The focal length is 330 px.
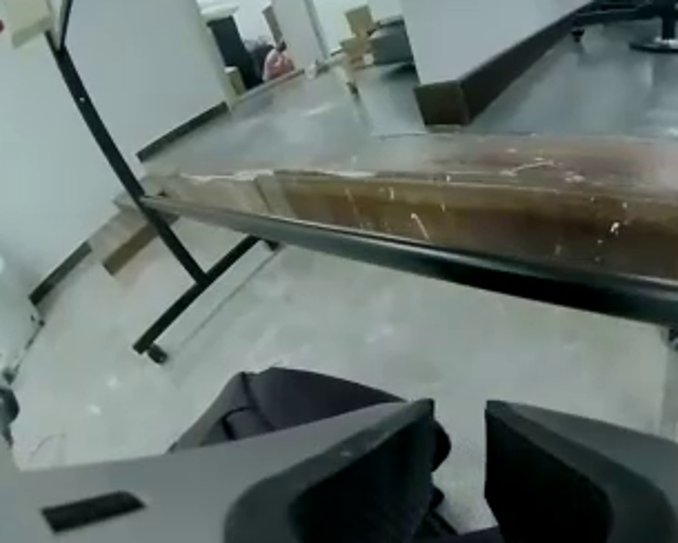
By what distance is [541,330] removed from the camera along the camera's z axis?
1.870ft

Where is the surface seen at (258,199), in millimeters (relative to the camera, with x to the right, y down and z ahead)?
(-274, -237, 1157)

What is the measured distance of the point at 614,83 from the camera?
22.86 inches

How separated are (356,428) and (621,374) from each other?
1.946ft

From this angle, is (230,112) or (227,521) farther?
(230,112)

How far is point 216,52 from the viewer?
2833mm

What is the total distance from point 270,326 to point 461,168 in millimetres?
660

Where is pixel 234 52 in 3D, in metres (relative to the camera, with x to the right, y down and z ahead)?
(-1.467, -2.662, 3.877)

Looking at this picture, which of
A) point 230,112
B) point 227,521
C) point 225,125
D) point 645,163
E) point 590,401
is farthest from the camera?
point 230,112

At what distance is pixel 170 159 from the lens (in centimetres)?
209.7

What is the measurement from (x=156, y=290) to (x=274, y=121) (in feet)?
2.970

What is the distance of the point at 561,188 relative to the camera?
0.413 metres

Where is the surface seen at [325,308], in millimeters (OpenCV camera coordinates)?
(-36, 96, 907)

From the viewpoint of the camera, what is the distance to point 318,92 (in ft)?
5.776

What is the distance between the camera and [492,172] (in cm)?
49.6

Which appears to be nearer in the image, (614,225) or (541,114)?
(614,225)

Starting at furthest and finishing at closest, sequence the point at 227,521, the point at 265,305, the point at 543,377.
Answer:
the point at 265,305
the point at 543,377
the point at 227,521

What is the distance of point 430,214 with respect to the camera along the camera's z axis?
0.652 meters

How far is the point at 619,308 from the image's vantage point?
0.154 meters

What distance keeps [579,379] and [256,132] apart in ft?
5.167

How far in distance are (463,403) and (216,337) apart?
2.430 ft

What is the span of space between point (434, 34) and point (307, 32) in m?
2.890

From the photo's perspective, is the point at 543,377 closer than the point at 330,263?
Yes
